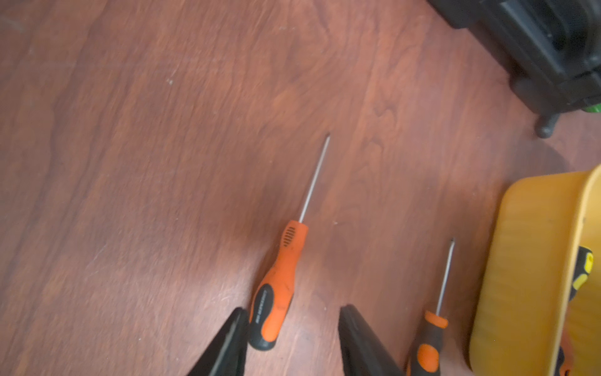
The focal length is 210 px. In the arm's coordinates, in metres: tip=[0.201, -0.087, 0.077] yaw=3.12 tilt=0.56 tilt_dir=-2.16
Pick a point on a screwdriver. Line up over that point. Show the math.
Screwdriver: pixel (270, 306)
Where the gripper would land: (271, 270)
Error right in the image: about -0.003 m
Error up in the image: about -0.019 m
Image right, in the arm's axes = (cos(yaw), sin(yaw)) = (cos(3.12), sin(3.12)) = (-1.000, 0.022)
Image up, in the arm's axes = (-sin(yaw), cos(yaw)) = (-0.022, -1.000)
Move = error right * image right + error up * image up = -0.003 * (-1.000, 0.022) + (-0.019) * (-0.022, -1.000) = (0.003, 0.019) m
Goal = tip + move = (0.201, -0.087) + (0.003, 0.019) = (0.204, -0.068) m
Length of the move = sqrt(0.003^2 + 0.019^2) = 0.019 m
Already lined up (within 0.02 m)? 0.019 < 0.02, so yes
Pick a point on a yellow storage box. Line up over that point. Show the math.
Yellow storage box: pixel (537, 253)
Where the gripper would land: (271, 270)
Error right in the image: about 0.241 m
Error up in the image: about -0.002 m
Image right, in the arm's axes = (cos(yaw), sin(yaw)) = (cos(3.12), sin(3.12)) = (-1.000, 0.022)
Image up, in the arm's axes = (-sin(yaw), cos(yaw)) = (-0.022, -1.000)
Move = error right * image right + error up * image up = 0.241 * (-1.000, 0.022) + (-0.002) * (-0.022, -1.000) = (-0.241, 0.007) m
Goal = tip + move = (0.201, -0.087) + (-0.241, 0.007) = (-0.040, -0.080) m
Length of the move = sqrt((-0.241)^2 + 0.007^2) = 0.241 m
Already lined up (within 0.02 m)? 0.241 >= 0.02, so no
